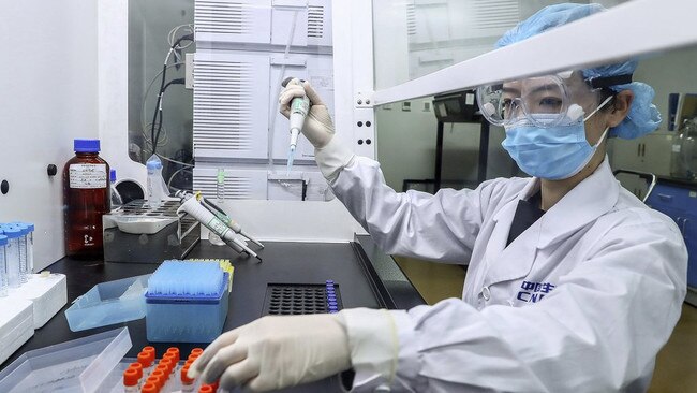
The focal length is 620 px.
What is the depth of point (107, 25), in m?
1.320
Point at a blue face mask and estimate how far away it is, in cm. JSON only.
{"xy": [551, 145], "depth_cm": 81.0}
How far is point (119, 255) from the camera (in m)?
1.117
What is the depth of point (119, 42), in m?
1.330
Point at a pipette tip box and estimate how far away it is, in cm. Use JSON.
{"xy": [108, 304], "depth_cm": 84.6}
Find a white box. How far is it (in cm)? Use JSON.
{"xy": [43, 295], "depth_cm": 82.4}
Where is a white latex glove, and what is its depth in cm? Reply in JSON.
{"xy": [317, 129], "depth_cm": 112.9}
